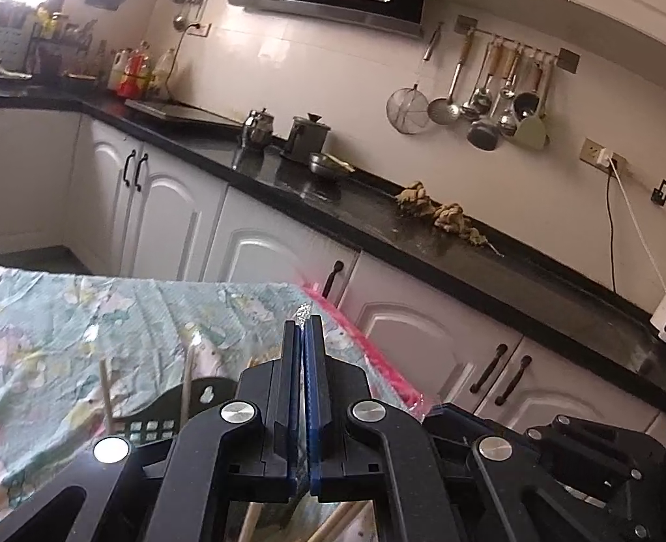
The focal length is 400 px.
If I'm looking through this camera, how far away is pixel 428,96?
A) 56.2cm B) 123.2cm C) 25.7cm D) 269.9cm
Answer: B) 123.2cm
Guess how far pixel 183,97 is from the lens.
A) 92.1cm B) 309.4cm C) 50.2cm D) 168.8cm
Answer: D) 168.8cm
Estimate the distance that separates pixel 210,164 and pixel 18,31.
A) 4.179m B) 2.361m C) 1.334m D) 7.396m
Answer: C) 1.334m
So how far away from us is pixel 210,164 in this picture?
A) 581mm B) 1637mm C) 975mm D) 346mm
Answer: C) 975mm
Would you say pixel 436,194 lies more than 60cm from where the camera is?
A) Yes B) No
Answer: A) Yes
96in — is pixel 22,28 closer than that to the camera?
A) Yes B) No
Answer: A) Yes
